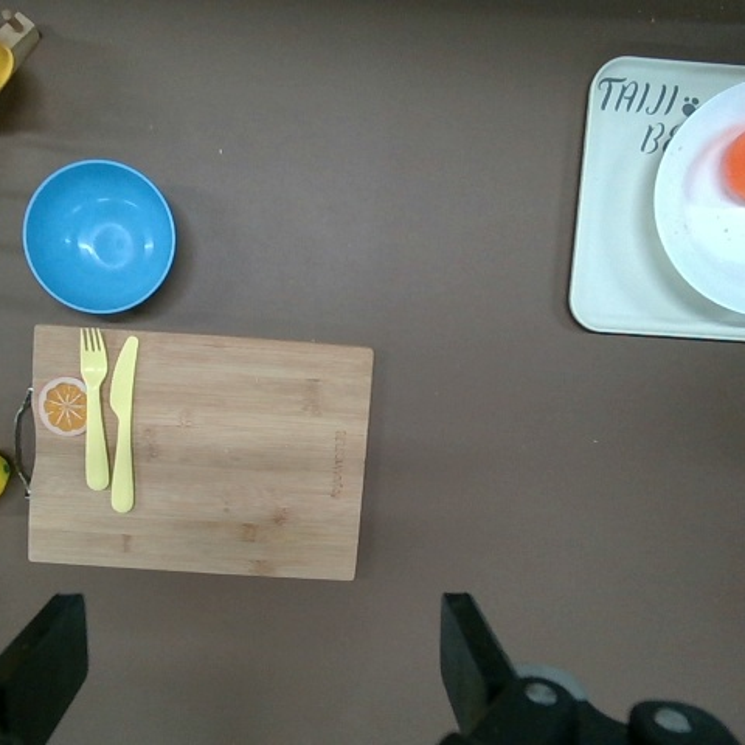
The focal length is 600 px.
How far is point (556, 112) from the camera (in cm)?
58.3
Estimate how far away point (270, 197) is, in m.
0.58
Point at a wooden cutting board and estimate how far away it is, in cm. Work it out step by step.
Pixel: (247, 426)
Endpoints: (35, 442), (363, 466)
Size in pixels = √((363 − 35)² + (466 − 442)²) = 329 px
Real size ≈ 32.1 cm
Depth = focal length × real size / size in pixels = 600 × 32.1 / 329 = 58.5 cm
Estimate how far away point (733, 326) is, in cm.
60.6
